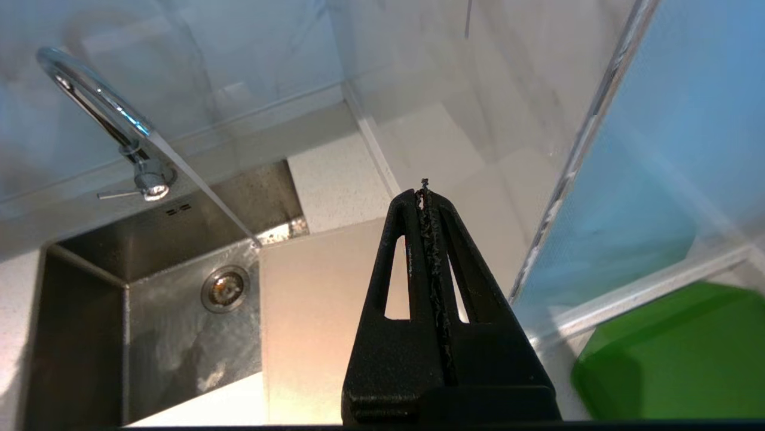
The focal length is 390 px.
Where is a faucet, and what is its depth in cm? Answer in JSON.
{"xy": [126, 124], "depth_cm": 55.1}
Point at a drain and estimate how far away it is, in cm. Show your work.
Position in the image: (227, 283)
Opposite edges: (225, 267), (225, 312)
Span in the image = 312 - 267 = 45 px
Physical span ≈ 11.1 cm
Depth = focal length · physical span / span in the image = 390 · 11.1 / 45 = 96.2 cm
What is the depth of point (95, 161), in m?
0.821
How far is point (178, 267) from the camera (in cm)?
96.1
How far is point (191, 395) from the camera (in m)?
0.786
